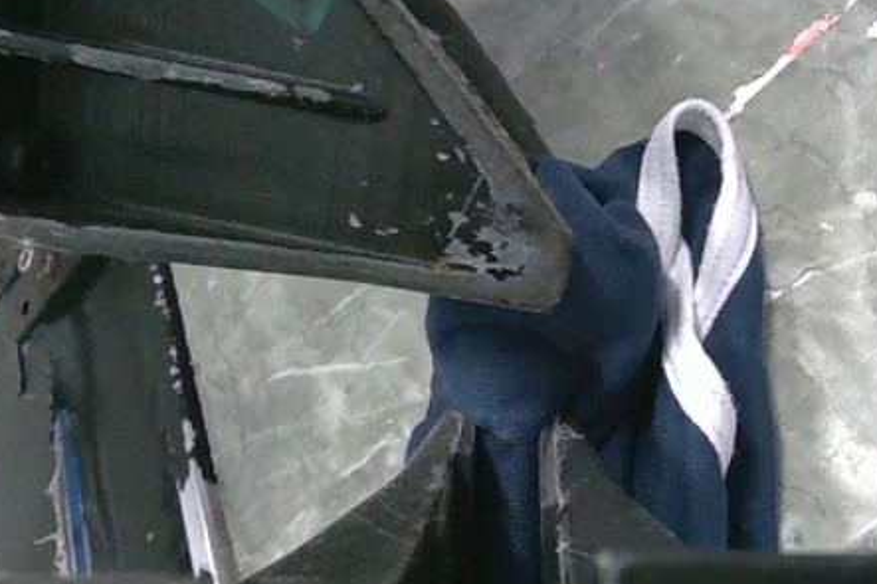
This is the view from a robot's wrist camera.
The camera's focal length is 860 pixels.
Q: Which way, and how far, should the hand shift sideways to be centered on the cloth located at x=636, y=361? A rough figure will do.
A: right: 2 cm
